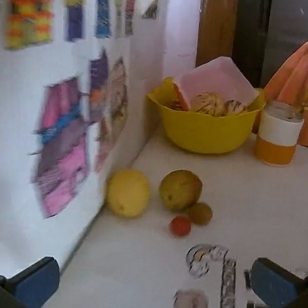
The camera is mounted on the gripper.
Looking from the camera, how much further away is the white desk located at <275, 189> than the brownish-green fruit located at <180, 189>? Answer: roughly 9.2cm
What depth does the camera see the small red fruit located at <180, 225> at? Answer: roughly 33.9cm
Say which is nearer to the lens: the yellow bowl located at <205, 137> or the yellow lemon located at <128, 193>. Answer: the yellow lemon
